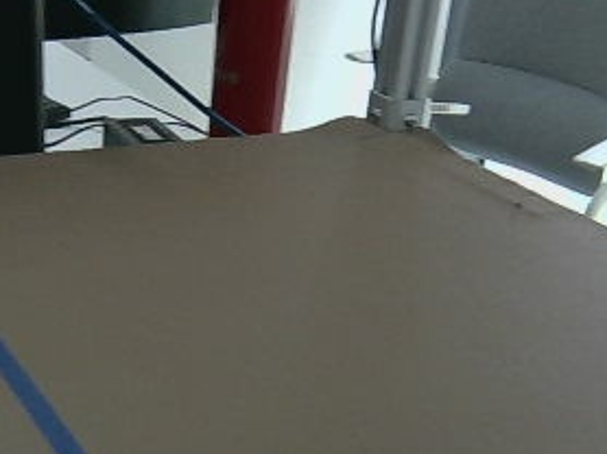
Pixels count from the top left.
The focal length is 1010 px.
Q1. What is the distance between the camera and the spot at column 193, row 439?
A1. 380 mm

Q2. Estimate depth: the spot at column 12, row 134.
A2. 703 mm

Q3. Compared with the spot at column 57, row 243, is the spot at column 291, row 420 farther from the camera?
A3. no

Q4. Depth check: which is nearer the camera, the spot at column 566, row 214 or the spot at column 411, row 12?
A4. the spot at column 566, row 214

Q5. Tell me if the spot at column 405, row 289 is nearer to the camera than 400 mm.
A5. no

